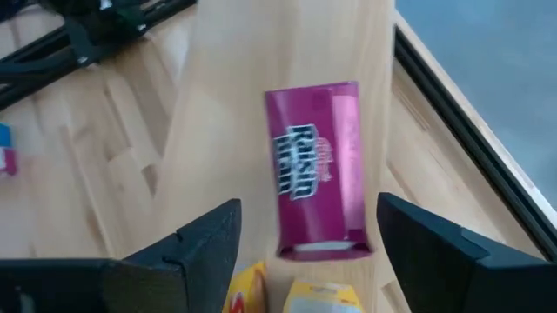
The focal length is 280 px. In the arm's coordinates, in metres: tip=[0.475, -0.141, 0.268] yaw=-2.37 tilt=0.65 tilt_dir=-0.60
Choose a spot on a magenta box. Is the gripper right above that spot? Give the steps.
Magenta box: pixel (318, 169)
Spot straight below the gripper: (311, 205)
Gap right in the image: about 0.003 m
Gap up in the image: about 0.013 m
Image right, in the arm's axes = (cos(yaw), sin(yaw)) = (cos(-2.37), sin(-2.37)) = (-0.717, -0.697)
Image up, in the arm's axes = (-sin(yaw), cos(yaw)) = (0.697, -0.717)
Move = gap right * image right + gap up * image up = 0.003 * (-0.717, -0.697) + 0.013 * (0.697, -0.717) = (0.007, -0.011) m
New position = tip + move = (0.475, -0.141) + (0.007, -0.011) = (0.482, -0.152) m
Distance to move = sqrt(0.007^2 + (-0.011)^2) = 0.013 m
Lined up (within 0.02 m)? 0.013 < 0.02, so yes
